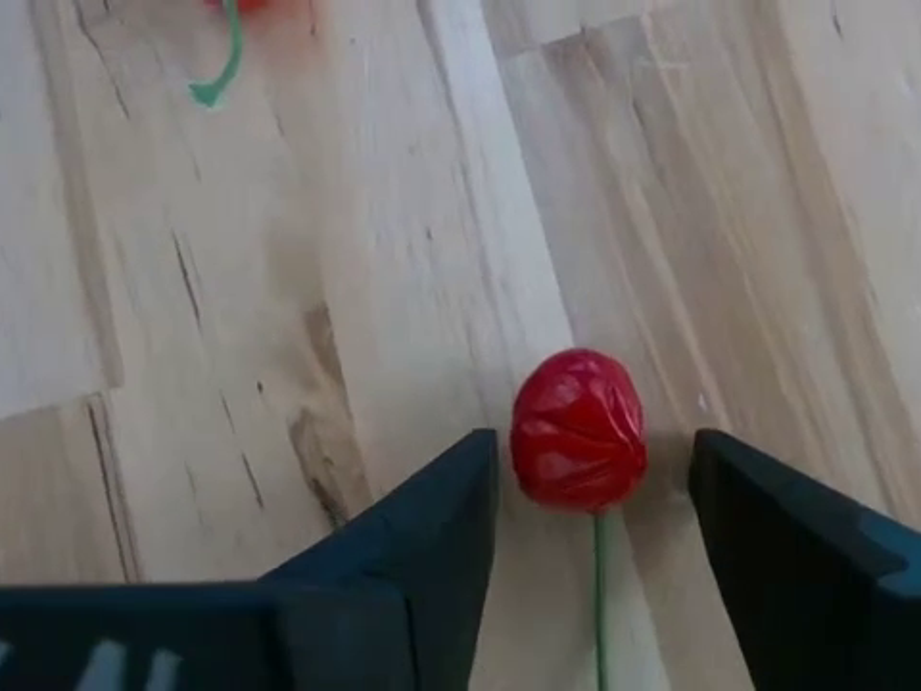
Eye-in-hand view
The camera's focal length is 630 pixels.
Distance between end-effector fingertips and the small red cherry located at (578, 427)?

1.5 cm

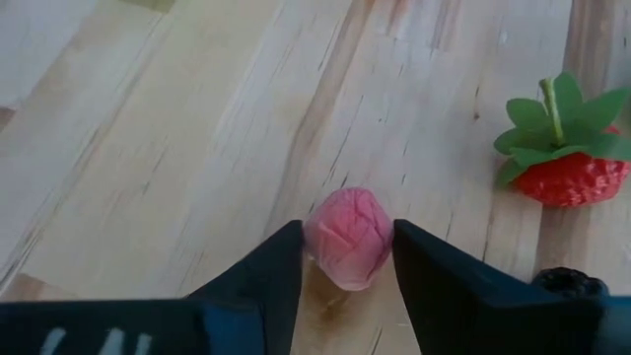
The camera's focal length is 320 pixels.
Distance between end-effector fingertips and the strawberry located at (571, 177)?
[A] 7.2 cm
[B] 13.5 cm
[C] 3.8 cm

[A]

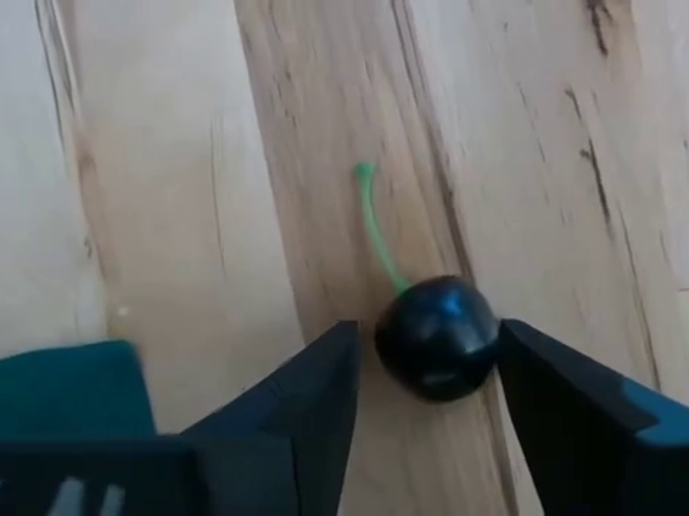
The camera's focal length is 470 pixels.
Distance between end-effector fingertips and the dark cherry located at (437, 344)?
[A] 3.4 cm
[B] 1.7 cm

[B]

